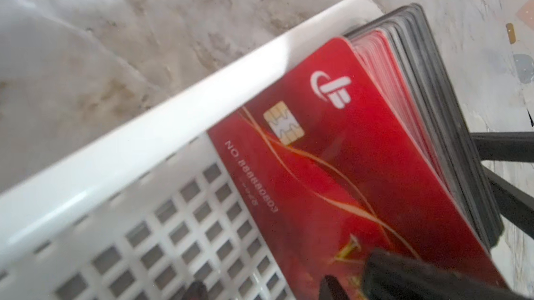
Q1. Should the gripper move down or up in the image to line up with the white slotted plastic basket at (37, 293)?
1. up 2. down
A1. 1.

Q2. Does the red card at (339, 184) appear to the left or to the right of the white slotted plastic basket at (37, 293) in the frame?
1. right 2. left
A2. 1.

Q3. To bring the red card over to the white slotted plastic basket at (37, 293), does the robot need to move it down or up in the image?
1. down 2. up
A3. 1.

